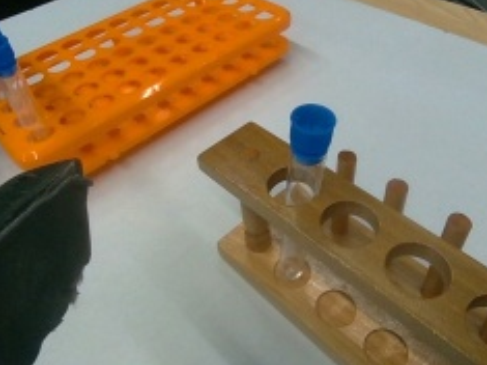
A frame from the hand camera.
**Question:** Tell me the distance from the viewpoint to the orange rack. A rough figure will do.
**Answer:** About 13 in

**Question:** The blue cap at (313, 119) less wide than 1 in?
**Answer:** Yes

